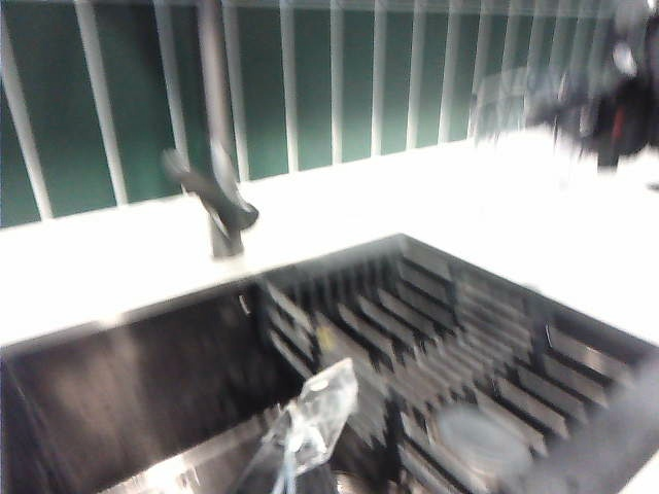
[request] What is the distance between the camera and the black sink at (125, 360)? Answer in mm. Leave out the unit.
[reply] 456
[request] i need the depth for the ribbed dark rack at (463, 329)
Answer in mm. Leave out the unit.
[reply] 536
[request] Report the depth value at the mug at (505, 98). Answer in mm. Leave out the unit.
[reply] 892
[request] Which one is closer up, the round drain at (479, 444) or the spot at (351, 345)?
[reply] round drain at (479, 444)
